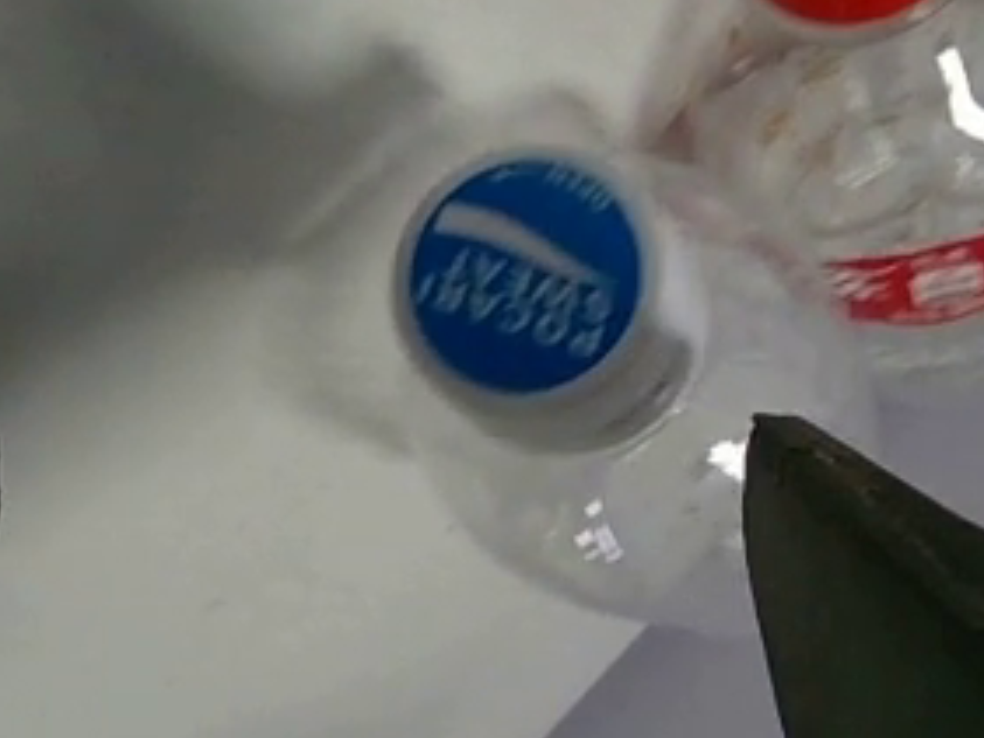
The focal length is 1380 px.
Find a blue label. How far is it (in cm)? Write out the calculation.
Position in the image: (527, 271)
Edges: (422, 327), (632, 222)
Span in the image = √((632 − 422)² + (327 − 222)²) = 235 px
Actual span ≈ 2.4 cm
Depth = focal length × actual span ÷ span in the image = 1380 × 2.4 ÷ 235 = 14.1 cm
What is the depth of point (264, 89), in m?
0.147
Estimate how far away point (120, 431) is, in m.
0.175
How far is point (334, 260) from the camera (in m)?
0.184
